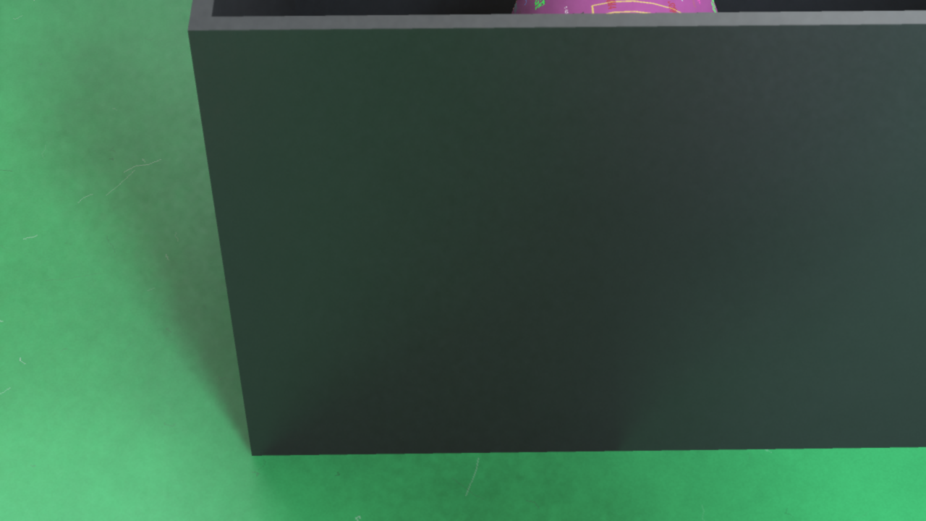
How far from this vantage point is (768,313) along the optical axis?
468 mm

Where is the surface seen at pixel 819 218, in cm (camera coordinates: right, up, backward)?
(9.7, 1.2, -44.0)

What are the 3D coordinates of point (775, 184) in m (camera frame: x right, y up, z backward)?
(0.084, 0.020, -0.431)

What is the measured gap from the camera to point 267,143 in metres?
0.417

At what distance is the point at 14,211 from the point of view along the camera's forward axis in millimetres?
590

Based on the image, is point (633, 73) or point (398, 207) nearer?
point (633, 73)

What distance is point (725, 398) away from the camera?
19.53 inches

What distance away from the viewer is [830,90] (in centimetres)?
40.8

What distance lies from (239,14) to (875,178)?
7.08 inches

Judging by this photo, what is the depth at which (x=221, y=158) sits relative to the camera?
421 millimetres

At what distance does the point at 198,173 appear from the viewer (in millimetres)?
604

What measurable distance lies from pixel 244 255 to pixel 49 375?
0.124 meters

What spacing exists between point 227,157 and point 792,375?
7.33 inches

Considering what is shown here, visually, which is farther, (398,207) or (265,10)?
(265,10)

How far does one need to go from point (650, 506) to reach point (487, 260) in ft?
0.342

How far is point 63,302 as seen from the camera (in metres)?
0.558

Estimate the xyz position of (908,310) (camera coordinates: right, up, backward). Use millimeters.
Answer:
(130, -14, -468)

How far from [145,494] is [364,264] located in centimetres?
11.4

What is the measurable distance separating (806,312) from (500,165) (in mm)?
108

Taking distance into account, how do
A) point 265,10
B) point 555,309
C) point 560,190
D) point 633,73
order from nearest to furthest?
point 633,73, point 560,190, point 555,309, point 265,10

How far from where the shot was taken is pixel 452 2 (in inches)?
24.66

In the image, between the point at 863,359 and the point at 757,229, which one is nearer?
the point at 757,229

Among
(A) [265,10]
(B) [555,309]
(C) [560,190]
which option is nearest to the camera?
(C) [560,190]
